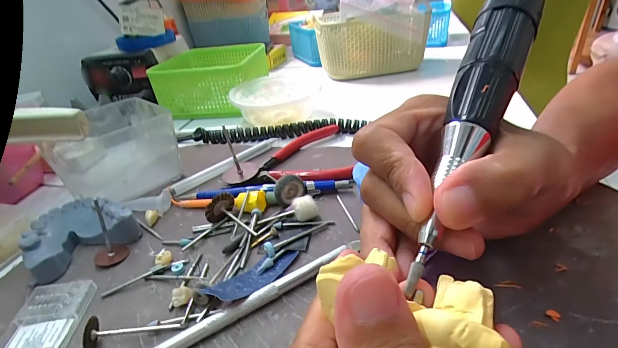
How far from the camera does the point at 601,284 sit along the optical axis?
17.3 cm

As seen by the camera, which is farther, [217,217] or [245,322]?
[217,217]

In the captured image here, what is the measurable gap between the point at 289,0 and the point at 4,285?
807mm

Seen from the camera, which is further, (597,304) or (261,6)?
(261,6)

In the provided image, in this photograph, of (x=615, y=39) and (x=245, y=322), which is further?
(x=615, y=39)

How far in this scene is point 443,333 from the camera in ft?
0.286

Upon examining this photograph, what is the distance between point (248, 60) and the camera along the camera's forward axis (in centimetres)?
42.2

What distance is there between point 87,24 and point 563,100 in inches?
25.91

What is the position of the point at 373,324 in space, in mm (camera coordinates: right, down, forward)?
(16, 36, 81)

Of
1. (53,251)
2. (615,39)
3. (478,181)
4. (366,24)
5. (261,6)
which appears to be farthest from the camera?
(615,39)

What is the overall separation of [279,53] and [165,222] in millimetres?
448

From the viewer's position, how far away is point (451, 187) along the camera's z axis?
119mm

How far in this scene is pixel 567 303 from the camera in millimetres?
166

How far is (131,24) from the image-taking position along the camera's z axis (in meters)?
0.431

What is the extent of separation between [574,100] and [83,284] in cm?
35.2

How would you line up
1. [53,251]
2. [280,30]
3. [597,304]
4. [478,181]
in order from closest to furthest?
[478,181]
[597,304]
[53,251]
[280,30]

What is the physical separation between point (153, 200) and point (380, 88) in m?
0.349

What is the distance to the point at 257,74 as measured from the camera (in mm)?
449

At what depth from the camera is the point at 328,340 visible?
0.352 feet

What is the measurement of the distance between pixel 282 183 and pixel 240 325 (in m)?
0.102

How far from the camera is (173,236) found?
239 millimetres

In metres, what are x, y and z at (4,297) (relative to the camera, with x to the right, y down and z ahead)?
(-0.187, 0.076, 0.207)

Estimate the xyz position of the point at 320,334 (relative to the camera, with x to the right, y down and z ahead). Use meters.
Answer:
(0.004, 0.051, 0.108)
